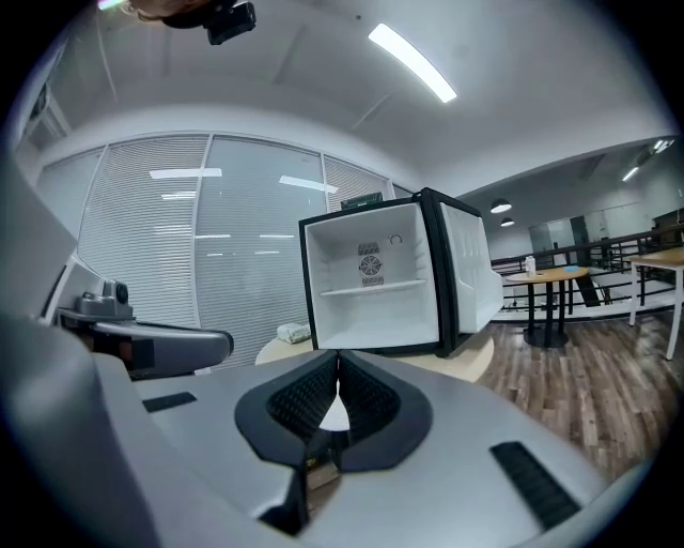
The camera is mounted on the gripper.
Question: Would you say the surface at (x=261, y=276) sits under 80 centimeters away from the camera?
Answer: no

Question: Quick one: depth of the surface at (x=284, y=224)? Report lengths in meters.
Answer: about 1.290 meters

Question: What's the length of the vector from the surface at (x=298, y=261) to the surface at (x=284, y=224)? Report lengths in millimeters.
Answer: about 338 millimeters

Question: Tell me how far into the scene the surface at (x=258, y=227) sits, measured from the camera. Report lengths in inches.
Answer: about 45.8 inches

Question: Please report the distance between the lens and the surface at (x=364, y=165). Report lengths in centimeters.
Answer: about 194.4 centimeters

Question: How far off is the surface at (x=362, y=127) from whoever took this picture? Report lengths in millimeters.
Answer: about 2037 millimeters

